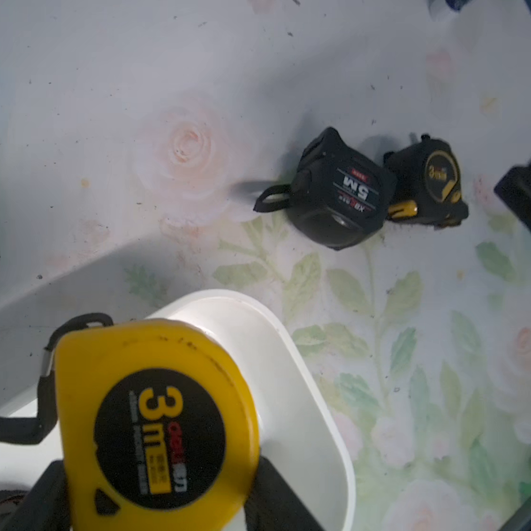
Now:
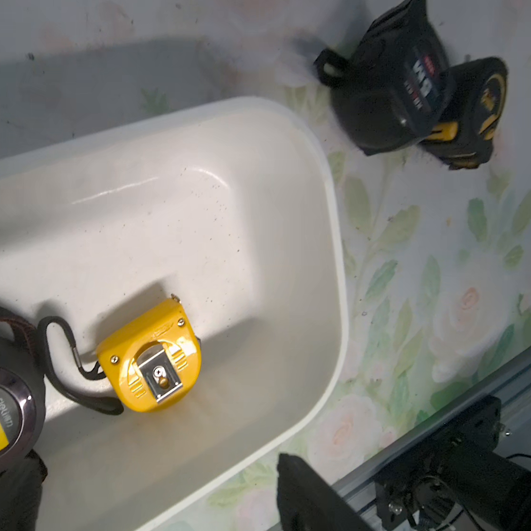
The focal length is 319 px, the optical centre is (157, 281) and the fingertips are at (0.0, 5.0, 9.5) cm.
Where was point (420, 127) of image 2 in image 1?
[368, 225]
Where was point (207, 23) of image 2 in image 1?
[164, 205]
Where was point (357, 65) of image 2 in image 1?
[296, 192]
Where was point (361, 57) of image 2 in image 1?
[296, 186]
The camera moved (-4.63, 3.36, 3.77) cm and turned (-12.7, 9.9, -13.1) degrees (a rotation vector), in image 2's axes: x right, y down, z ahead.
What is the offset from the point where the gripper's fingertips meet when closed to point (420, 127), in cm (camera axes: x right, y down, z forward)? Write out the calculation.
In image 1: (368, 225)
Lens distortion: small
Without the rotation = (368, 225) rotated by (12.7, -9.9, 13.1) degrees = (318, 200)
Disparity in x = 318 - 420 = -102 px
Pixels from centre = 318 - 157 = 161 px
Depth = (focal length * move right - pixels from centre * move ahead) / disparity = (319 * (-4.63) - 161 * 3.77) / (-102) = (-1476.97 - 606.97) / (-102) = -2083.94 / (-102) = 20.4 cm
Right of the camera ≈ 16.8 cm
Down from the camera ≈ -9.3 cm
Offset = (right, down, depth) - fingertips = (16.8, -9.3, 20.4) - (0.0, 5.0, 9.5) = (16.8, -14.3, 10.9) cm
Would closing now pinch that exact spot? no
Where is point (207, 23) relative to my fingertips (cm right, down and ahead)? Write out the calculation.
In image 1: (164, 205)
Lens distortion: small, but non-square pixels can throw off triangulation
Depth by eye ≈ 18.7 cm
Right of the camera ≈ 3.0 cm
Down from the camera ≈ -14.1 cm
Offset = (right, down, depth) - fingertips = (3.0, -14.1, 18.7) - (0.0, 5.0, 9.5) = (3.0, -19.1, 9.2) cm
Would closing now pinch that exact spot? no
